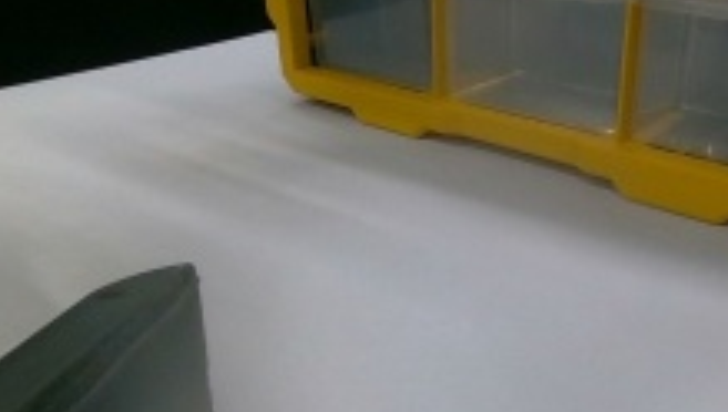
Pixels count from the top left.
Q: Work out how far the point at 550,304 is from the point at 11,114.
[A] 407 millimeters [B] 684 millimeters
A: A
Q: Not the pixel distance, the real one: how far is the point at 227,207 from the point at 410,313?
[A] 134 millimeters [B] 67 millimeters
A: A
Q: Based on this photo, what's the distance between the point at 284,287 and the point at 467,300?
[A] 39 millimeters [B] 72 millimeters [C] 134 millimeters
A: B
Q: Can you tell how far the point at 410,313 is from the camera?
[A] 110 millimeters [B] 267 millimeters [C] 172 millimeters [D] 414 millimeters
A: B
